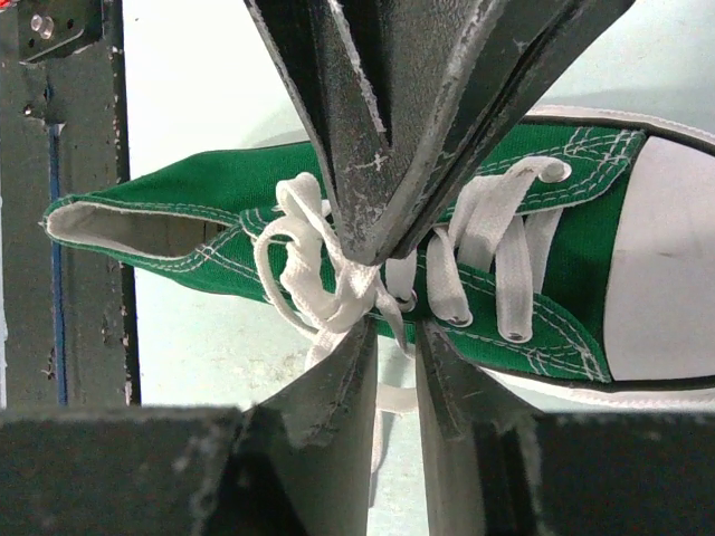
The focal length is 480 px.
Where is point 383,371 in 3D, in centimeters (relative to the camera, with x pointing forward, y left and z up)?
(20.6, -1.2, -4.4)

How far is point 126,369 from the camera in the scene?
0.287 meters

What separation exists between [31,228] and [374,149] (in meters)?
0.321

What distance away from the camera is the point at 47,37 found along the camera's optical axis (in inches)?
12.46

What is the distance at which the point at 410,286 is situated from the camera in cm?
13.9

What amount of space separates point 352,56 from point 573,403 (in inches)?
5.62

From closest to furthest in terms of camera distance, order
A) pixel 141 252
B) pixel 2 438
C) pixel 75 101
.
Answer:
pixel 2 438 < pixel 141 252 < pixel 75 101

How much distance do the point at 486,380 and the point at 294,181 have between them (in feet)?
0.241

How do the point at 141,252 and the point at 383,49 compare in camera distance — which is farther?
the point at 141,252

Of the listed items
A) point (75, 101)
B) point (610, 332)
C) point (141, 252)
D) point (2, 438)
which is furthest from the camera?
point (75, 101)

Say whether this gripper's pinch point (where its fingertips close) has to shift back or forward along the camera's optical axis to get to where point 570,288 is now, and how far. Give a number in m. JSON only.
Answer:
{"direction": "back", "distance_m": 0.019}

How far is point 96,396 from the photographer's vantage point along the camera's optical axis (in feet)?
0.978

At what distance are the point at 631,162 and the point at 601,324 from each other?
1.84 inches

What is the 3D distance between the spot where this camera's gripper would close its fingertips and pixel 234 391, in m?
0.132

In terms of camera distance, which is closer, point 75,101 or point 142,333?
point 142,333

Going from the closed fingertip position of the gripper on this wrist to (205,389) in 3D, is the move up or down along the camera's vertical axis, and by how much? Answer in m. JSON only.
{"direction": "down", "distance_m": 0.046}

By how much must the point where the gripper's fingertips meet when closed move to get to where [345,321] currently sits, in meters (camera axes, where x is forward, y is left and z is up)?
(-0.016, 0.014, 0.004)

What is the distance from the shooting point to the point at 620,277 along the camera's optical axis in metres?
0.123

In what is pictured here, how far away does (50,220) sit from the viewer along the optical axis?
0.190 metres

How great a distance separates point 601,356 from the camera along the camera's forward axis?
12.6 cm

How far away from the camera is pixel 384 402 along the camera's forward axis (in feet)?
0.671

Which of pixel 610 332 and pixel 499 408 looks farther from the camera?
pixel 610 332

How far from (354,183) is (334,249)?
3.4cm

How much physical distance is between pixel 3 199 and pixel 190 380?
205 millimetres

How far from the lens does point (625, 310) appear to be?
122 millimetres

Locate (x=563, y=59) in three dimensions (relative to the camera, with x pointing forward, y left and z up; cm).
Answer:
(7.9, -3.5, 3.5)

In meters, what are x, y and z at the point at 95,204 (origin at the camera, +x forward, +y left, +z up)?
(0.192, 0.100, 0.024)
